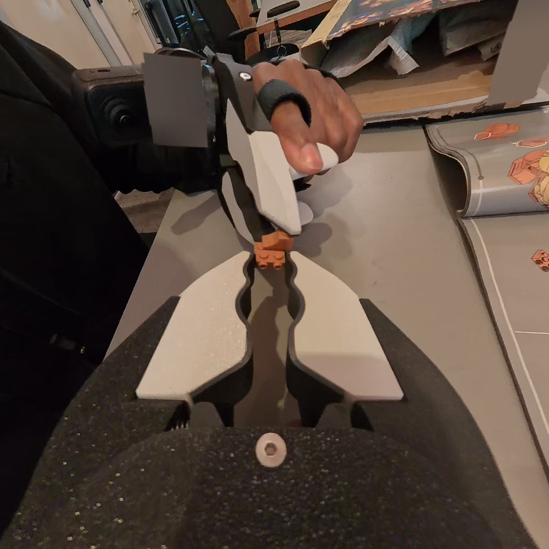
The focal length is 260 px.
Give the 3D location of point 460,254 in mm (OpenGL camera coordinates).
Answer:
(136, 14, -189)

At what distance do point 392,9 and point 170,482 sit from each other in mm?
490

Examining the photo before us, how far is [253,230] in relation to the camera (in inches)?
6.14

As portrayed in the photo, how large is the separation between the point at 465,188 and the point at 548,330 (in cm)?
13.3

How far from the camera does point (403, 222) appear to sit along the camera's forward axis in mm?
219

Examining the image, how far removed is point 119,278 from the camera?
0.281 metres

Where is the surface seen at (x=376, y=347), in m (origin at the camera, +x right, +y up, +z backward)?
(0.031, -0.022, -0.077)

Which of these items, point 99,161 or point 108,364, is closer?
point 108,364

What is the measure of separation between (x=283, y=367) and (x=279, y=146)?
0.135 meters

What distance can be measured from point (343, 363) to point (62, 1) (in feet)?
11.036

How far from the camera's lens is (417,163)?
0.259 meters

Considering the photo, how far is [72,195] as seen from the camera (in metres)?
0.245

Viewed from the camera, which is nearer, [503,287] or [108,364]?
[108,364]

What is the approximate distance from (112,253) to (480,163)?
1.123ft

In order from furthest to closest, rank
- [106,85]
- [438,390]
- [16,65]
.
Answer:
[16,65] > [106,85] > [438,390]

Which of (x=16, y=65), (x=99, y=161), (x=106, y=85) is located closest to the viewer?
(x=106, y=85)

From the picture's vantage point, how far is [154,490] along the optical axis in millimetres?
44

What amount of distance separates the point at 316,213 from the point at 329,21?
0.336m

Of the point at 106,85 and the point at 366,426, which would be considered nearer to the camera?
the point at 366,426

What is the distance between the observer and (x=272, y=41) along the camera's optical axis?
2909 millimetres

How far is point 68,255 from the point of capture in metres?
0.230

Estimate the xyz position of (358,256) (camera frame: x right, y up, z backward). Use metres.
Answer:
(0.069, 0.015, -0.210)

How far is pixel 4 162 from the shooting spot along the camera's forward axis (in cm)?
19.7
